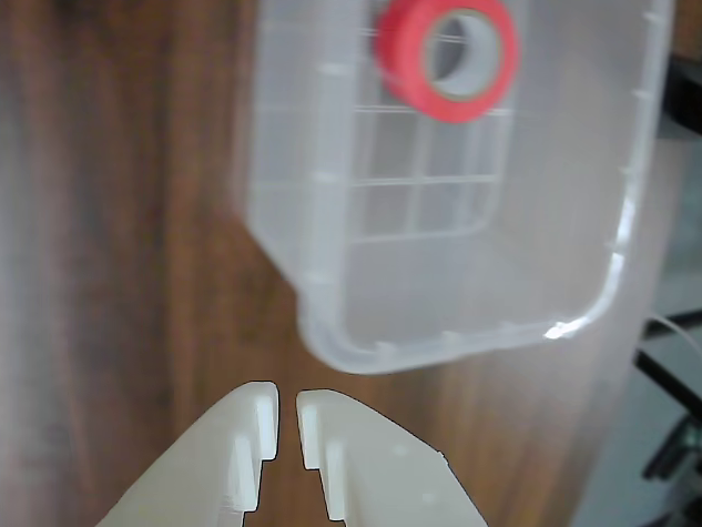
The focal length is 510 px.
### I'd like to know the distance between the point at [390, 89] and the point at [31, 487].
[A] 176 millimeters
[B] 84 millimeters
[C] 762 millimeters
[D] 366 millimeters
[D] 366 millimeters

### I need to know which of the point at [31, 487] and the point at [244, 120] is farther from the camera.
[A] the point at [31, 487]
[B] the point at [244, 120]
[A] the point at [31, 487]

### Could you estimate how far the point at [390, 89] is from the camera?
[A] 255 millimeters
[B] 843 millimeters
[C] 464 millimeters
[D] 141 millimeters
[A] 255 millimeters

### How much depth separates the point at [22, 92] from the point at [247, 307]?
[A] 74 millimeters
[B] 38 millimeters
[A] 74 millimeters

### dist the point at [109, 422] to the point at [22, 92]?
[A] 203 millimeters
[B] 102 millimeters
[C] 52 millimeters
[A] 203 millimeters

